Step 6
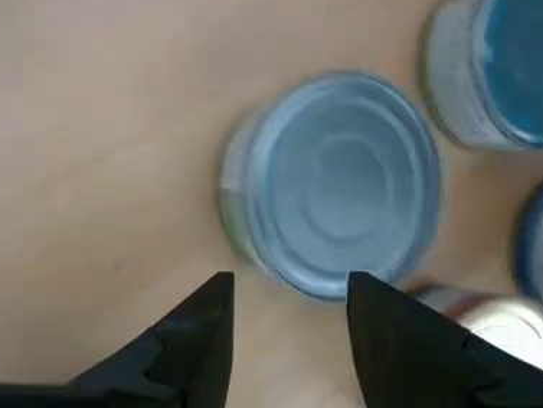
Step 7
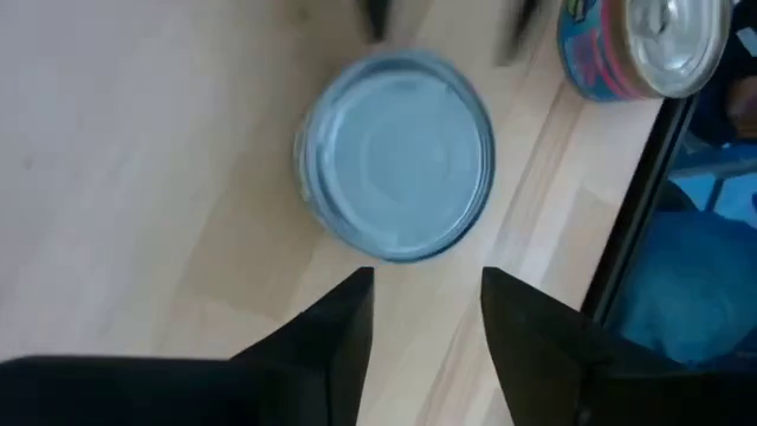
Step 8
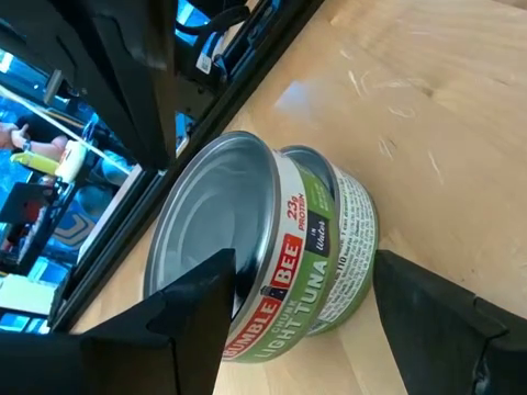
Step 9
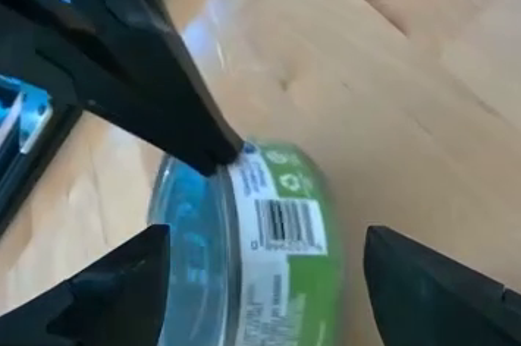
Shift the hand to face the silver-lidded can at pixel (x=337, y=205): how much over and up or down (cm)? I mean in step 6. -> 2.6 cm right, then 0.0 cm up
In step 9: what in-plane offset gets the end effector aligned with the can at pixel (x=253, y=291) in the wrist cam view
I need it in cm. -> 0.4 cm left, then 0.8 cm down
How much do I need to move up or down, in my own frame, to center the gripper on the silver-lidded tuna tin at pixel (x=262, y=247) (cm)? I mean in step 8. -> 0.8 cm up
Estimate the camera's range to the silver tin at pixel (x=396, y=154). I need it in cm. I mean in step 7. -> 14.2 cm
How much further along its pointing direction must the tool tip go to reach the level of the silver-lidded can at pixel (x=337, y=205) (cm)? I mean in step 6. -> 6.1 cm
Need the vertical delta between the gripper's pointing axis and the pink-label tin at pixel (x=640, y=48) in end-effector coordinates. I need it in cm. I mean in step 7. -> 7.0 cm up
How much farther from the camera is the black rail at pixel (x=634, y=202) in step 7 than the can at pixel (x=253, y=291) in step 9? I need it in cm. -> 14.7 cm
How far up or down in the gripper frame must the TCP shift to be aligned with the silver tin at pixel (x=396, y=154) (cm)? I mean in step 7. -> 2.8 cm up
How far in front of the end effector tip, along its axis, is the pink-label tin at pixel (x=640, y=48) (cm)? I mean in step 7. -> 10.9 cm
